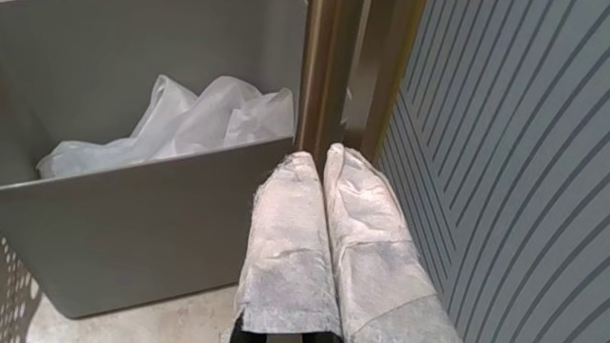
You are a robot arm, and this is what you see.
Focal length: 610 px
How far do you reckon the point at column 434, row 45 is from the point at column 61, row 306? Answer in cm. Answer in a sentence.
Answer: As the crow flies, the point at column 434, row 45 to the point at column 61, row 306 is 55.3 centimetres.
Please report the distance between the lens and the point at column 254, row 65. Answer in cm. Answer in a sentence.
Answer: The distance between the lens and the point at column 254, row 65 is 80.9 centimetres.
Distance of the point at column 61, row 306 from camera < 40 centimetres?
Answer: No
Measure how much further back the point at column 151, row 78 is relative to the point at column 544, row 215. Answer in cm. Answer in a sentence.
Answer: The point at column 151, row 78 sits deeper in the scene than the point at column 544, row 215, by 52.3 centimetres.
From where this photo was taken, how far away is the point at column 591, row 180? Answer in cm. Answer in a sentence.
Answer: The point at column 591, row 180 appears at a camera distance of 22.2 centimetres.
Camera distance of the point at column 434, row 45? Answer in cm. Answer in a sentence.
Answer: The camera is separated from the point at column 434, row 45 by 34.9 centimetres.
Is distance camera to the point at column 452, row 124 smaller than 70 centimetres?
Answer: Yes
